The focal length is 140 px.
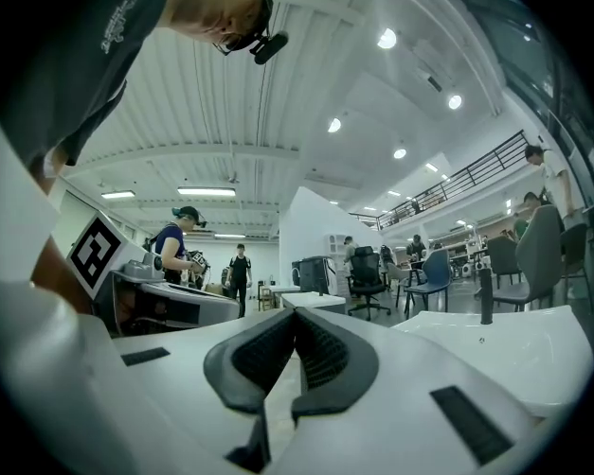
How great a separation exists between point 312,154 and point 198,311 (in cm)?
229.8

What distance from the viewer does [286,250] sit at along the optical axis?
3290mm

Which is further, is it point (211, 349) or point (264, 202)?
point (264, 202)

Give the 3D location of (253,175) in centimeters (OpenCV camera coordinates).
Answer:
(-87.8, -125.0, 269.1)

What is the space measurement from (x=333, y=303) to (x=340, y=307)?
0.077m

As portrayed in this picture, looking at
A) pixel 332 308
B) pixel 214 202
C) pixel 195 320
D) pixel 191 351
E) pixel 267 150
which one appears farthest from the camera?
pixel 214 202

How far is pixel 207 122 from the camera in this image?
1440 millimetres

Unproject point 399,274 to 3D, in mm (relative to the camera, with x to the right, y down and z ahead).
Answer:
(1561, 576, 1893)

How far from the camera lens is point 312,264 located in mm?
2823

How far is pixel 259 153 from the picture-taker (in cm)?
194.6

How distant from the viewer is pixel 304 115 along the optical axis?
1.564 m

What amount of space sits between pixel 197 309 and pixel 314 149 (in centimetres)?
223.3

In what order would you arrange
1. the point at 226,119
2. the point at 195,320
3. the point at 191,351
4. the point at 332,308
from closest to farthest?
the point at 191,351 < the point at 195,320 < the point at 332,308 < the point at 226,119

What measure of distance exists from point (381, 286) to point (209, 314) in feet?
7.654

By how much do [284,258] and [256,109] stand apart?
280.7 centimetres

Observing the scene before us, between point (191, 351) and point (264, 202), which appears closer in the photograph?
point (191, 351)

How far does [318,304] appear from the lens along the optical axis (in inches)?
41.55

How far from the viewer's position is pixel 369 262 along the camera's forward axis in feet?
7.813

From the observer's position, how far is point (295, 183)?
2.654 m

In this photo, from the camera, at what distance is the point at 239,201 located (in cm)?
349.0

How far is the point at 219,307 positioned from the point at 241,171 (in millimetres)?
2938

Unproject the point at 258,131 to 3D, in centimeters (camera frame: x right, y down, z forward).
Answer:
(-55.1, -151.5, 172.4)

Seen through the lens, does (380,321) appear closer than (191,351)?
No
